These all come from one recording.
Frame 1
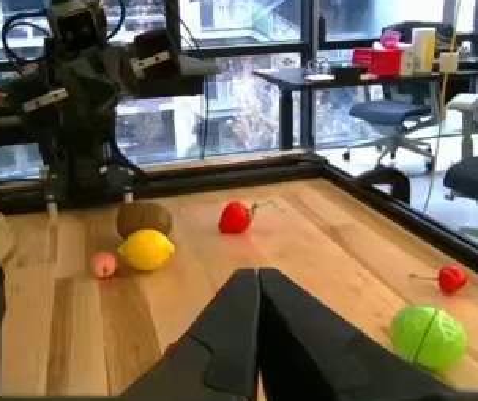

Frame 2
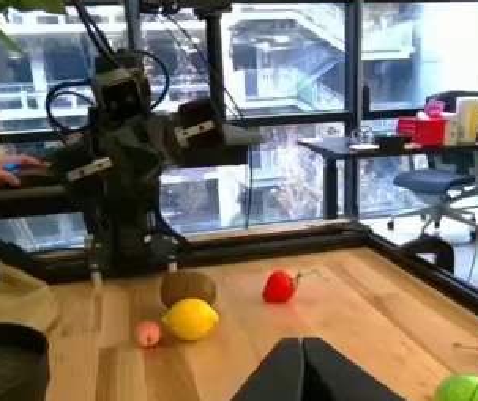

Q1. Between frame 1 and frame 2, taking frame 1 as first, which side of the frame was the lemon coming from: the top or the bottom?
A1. the top

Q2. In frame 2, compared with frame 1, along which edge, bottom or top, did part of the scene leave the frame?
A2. bottom

